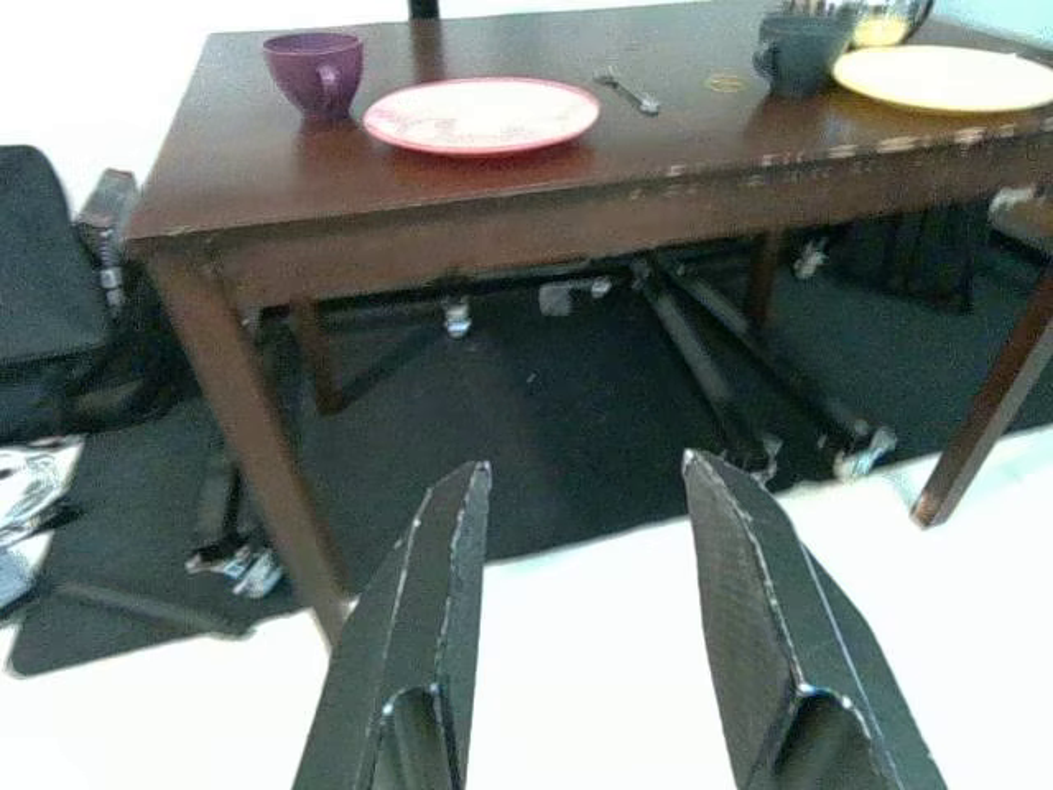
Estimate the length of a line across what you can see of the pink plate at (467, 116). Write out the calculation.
Physical size ≈ 19.6 cm
Opposite edges: (364, 116), (598, 116)
Size in the image = 598 − 364 = 234 px
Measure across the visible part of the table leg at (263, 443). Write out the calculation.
Physical size ≈ 4.1 cm
Opposite edges: (236, 455), (284, 434)
Size in the image = √((284 − 236)² + (455 − 434)²) = 52 px
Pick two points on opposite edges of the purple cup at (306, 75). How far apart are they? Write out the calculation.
Physical size ≈ 7.6 cm
Opposite edges: (272, 75), (359, 75)
Size in the image = 359 − 272 = 87 px
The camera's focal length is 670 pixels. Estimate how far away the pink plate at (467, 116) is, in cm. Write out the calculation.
Distance from the camera = focal length × physical size ÷ size in the image = 670 × 19.6 ÷ 234 = 56.1 cm
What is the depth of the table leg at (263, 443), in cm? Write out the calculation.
Distance from the camera = focal length × physical size ÷ size in the image = 670 × 4.1 ÷ 52 = 52.8 cm
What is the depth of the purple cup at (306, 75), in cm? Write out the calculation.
Distance from the camera = focal length × physical size ÷ size in the image = 670 × 7.6 ÷ 87 = 58.5 cm
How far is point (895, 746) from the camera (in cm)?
6.1
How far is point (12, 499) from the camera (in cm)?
107.7
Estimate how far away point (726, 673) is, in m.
0.09
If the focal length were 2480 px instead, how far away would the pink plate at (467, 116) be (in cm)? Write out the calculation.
Distance from the camera = focal length × physical size ÷ size in the image = 2480 × 19.6 ÷ 234 = 207.7 cm
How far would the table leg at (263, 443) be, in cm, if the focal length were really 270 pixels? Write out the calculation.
Distance from the camera = focal length × physical size ÷ size in the image = 270 × 4.1 ÷ 52 = 21.3 cm
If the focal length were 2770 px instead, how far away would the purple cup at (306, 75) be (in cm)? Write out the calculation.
Distance from the camera = focal length × physical size ÷ size in the image = 2770 × 7.6 ÷ 87 = 242.0 cm
